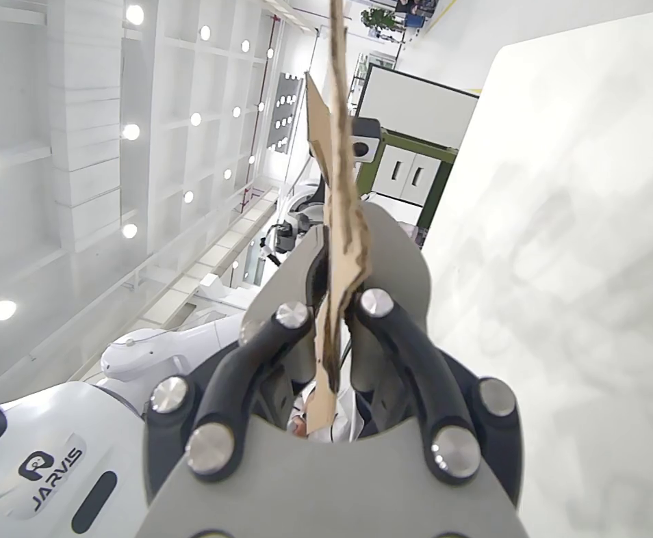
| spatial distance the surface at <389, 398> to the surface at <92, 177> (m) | 5.25 |
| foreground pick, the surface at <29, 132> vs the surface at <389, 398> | surface at <389, 398> |
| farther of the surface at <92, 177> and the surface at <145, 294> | surface at <145, 294> |
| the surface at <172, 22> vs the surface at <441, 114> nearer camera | surface at <441, 114> |
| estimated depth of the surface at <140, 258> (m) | 5.69 |
